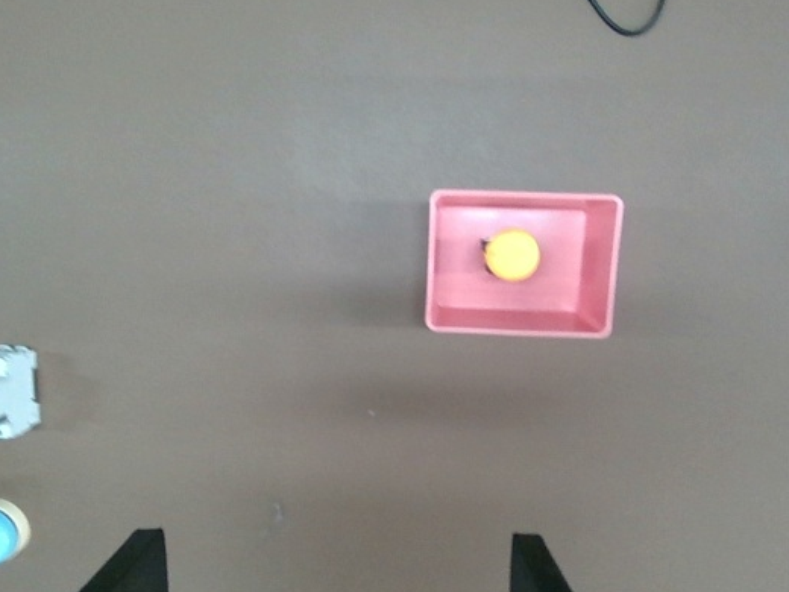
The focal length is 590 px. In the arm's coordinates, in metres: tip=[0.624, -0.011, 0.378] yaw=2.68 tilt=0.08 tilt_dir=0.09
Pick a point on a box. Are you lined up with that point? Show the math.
Box: pixel (600, 264)
Where the gripper would land: (396, 333)
Error right in the image ~ 0.166 m
Error up in the image ~ 0.063 m
Image right, in the arm's axes = (cos(yaw), sin(yaw)) = (cos(2.68), sin(2.68)) = (-0.895, 0.445)
Image up, in the arm's axes = (-sin(yaw), cos(yaw)) = (-0.445, -0.895)
Move = error right * image right + error up * image up = 0.166 * (-0.895, 0.445) + 0.063 * (-0.445, -0.895) = (-0.177, 0.017) m
New position = tip + move = (0.624, -0.011) + (-0.177, 0.017) = (0.447, 0.006) m
Distance to move = sqrt((-0.177)**2 + 0.017**2) = 0.178 m
Lined up (within 0.02 m)? 0.178 >= 0.02, so no
